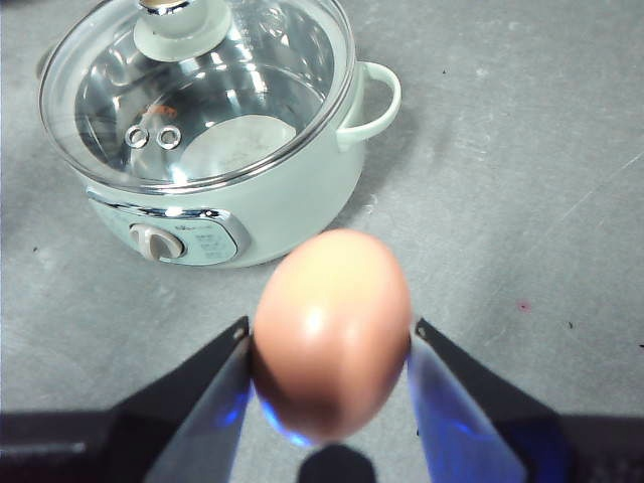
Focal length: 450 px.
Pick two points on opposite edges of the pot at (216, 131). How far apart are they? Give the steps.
True span ≈ 23.8 cm
Edges: (48, 133), (378, 133)
Apparent span = 378 − 48 = 330 px
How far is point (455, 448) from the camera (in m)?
0.093
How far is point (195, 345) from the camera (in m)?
0.386
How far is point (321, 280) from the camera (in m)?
0.110
